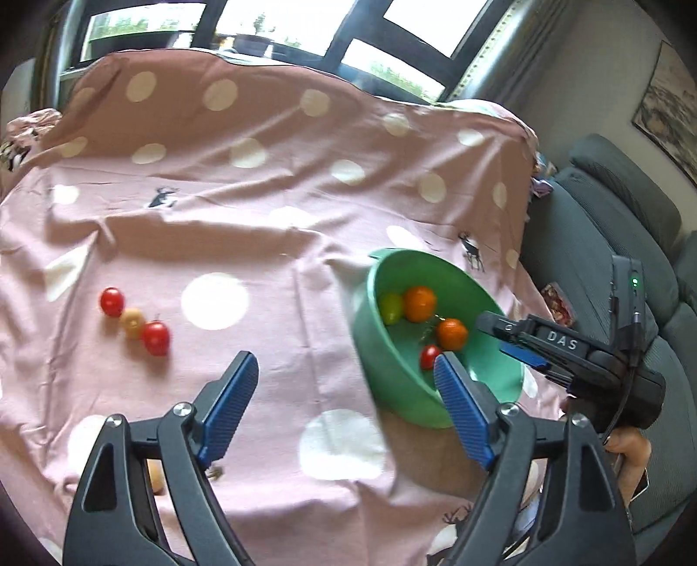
### State how much farther from the camera the pink dotted cloth seen at (261,209) is than pixel (227,491). Answer in meters. Round it. Answer in a sentence.
My estimate is 0.23 metres.

### I want to know how far pixel (205,288) is from the camera. Answer in meters. Round it. Answer in a sentence.
It's roughly 0.25 metres from the lens.

### depth from camera for pixel (276,149)
Answer in meters. Round it. Tell me briefly.
Estimated at 0.44 metres.

### Does pixel (147,315) appear deeper in the image than pixel (212,253)?
No.

### By what amount is pixel (507,382) deeper than pixel (141,300) (meters)? Round it. Tell me briefly.
Close to 0.04 metres.

